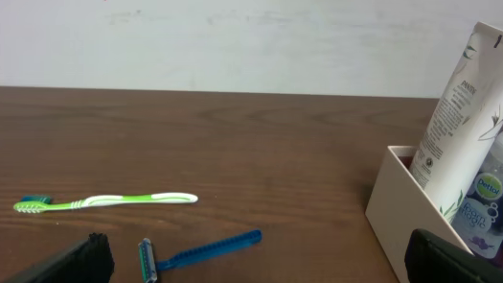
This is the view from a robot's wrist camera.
Prompt: In a pixel editor, which arrow, right or left, would you hold to drag a marker placed on the blue razor seen at 198,254 over to the toothbrush seen at 34,203?
Response: Left

Prompt: If the robot grabbed the blue razor seen at 198,254 when it meant to grab the toothbrush seen at 34,203, did it err to the right or left?
Response: Right

